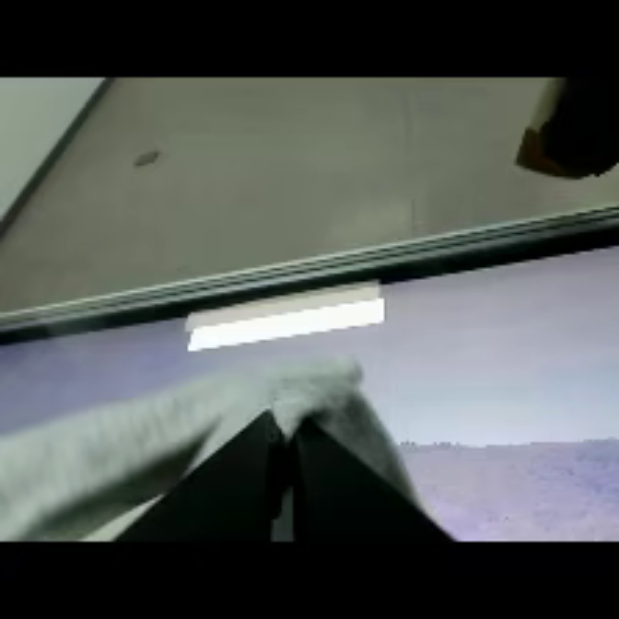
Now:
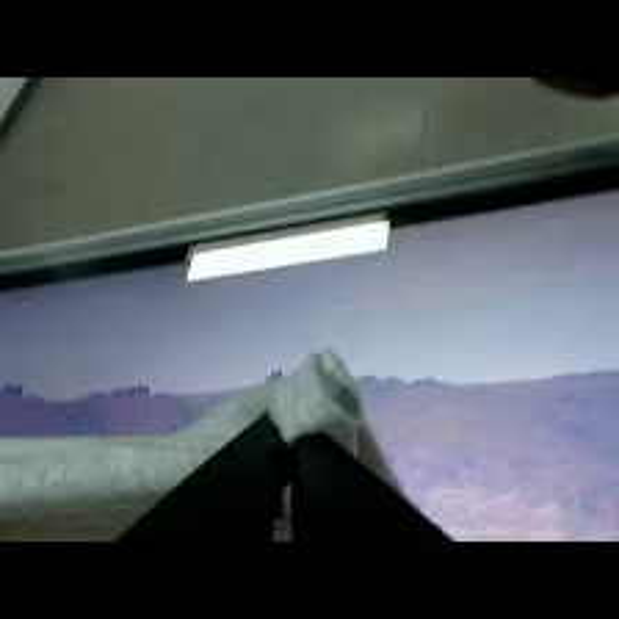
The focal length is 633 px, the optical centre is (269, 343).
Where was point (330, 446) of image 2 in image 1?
on the gripper
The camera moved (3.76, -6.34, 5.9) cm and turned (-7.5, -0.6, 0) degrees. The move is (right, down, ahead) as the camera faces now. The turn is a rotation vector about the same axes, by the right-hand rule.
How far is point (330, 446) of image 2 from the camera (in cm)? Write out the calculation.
Same point in image 1: it moves with the camera, so can't triangulate
Estimated depth ≈ 13.9 cm
